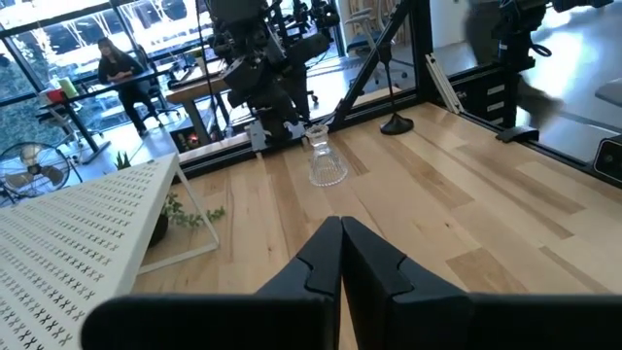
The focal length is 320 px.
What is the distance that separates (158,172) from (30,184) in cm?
406.0

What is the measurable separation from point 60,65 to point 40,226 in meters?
4.270

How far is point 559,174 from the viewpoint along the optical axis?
418 millimetres

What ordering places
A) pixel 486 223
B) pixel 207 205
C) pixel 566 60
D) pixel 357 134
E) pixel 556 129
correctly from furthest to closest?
1. pixel 566 60
2. pixel 556 129
3. pixel 357 134
4. pixel 207 205
5. pixel 486 223

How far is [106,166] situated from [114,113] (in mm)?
709

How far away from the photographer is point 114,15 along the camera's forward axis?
339.3cm

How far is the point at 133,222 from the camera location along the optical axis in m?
0.279

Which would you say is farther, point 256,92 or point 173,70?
point 173,70

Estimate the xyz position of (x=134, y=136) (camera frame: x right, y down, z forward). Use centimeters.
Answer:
(-214.4, -50.2, 375.7)

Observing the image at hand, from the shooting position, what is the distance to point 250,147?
2.447 feet

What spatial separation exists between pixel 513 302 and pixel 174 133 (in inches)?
114.58

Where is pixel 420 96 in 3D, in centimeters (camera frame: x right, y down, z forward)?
(25.4, -19.4, 74.4)

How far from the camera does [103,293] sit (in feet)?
0.664

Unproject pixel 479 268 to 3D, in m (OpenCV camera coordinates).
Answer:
(0.174, 0.094, 0.327)

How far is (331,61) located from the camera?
3.689 metres

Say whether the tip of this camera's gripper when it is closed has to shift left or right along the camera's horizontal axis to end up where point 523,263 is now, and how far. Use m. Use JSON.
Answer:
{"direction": "right", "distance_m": 0.204}

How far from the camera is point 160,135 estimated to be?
360.2cm

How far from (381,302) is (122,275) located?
0.215 metres

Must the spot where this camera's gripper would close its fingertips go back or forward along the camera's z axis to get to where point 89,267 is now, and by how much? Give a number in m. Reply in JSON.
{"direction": "forward", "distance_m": 0.125}

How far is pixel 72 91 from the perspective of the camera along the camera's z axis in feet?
11.606

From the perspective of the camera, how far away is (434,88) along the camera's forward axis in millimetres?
728

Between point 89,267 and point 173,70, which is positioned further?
point 173,70

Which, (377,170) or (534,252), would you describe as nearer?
(534,252)

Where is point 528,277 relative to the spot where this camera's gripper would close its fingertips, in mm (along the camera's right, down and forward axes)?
(199, 77, 194)

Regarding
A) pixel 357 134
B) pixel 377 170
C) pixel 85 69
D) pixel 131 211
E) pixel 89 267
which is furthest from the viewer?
pixel 85 69

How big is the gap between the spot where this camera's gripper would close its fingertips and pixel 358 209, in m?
0.365

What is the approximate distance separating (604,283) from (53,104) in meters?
4.614
